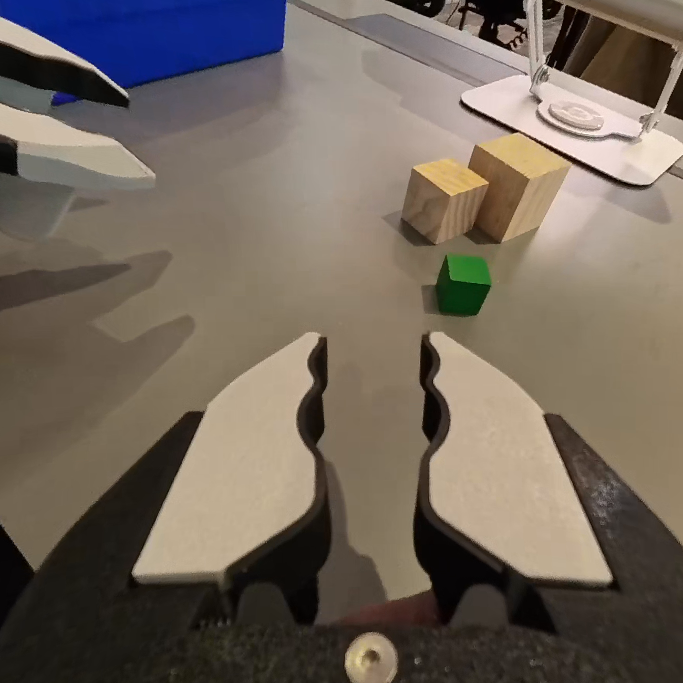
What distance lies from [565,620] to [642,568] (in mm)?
16

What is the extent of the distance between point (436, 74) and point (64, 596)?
0.61 m

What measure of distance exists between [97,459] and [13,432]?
38mm

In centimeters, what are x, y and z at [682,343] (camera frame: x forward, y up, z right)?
(25.8, -0.2, 22.3)

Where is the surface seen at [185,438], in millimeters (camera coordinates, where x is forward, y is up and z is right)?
(87, -20, -31)

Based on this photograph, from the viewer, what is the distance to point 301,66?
0.50 metres

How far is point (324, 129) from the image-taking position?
404 mm

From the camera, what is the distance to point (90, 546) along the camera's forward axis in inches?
2.63

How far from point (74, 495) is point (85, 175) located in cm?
13.5

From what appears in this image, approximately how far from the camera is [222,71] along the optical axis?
0.46 metres

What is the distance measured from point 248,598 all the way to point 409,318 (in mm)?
209

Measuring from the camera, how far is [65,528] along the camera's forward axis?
0.537ft

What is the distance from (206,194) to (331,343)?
16.1 centimetres

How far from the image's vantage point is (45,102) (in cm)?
24.5

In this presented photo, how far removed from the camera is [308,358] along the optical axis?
0.368ft

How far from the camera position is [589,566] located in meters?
0.06

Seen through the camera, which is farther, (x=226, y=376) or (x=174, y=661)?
(x=226, y=376)

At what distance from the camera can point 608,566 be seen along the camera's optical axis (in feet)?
0.19

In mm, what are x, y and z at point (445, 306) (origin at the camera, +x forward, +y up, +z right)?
(256, 20, 65)

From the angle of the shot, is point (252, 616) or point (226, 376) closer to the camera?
point (252, 616)
